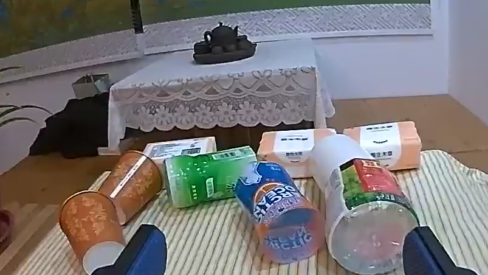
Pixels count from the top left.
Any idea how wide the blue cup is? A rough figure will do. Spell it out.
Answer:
six centimetres
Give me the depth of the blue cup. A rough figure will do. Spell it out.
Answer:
thirty-four centimetres
